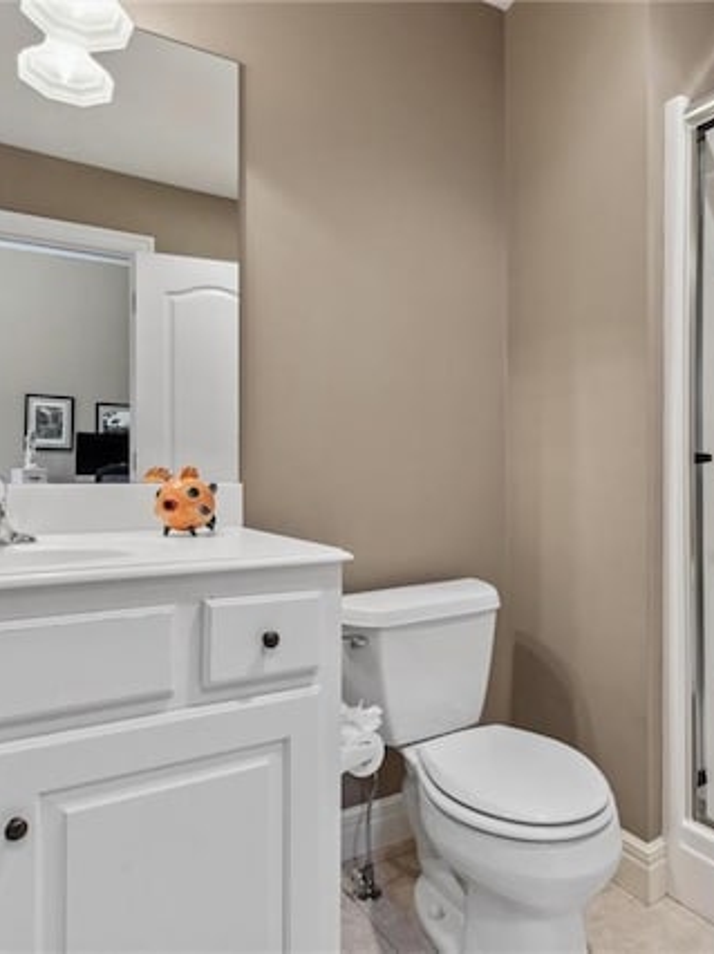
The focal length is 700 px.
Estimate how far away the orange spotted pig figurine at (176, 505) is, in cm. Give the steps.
Opposite edges: (145, 482), (214, 483)
True size ≈ 13.7 cm
Size in pixels = √((214 - 145)² + (483 - 482)²) = 69 px
Distance = focal length · true size / size in pixels = 700 · 13.7 / 69 = 139.0 cm
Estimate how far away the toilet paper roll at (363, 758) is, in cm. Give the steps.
Opposite edges: (370, 734), (370, 777)
True size ≈ 8.9 cm
Size in pixels = 777 - 734 = 43 px
Distance = focal length · true size / size in pixels = 700 · 8.9 / 43 = 144.9 cm
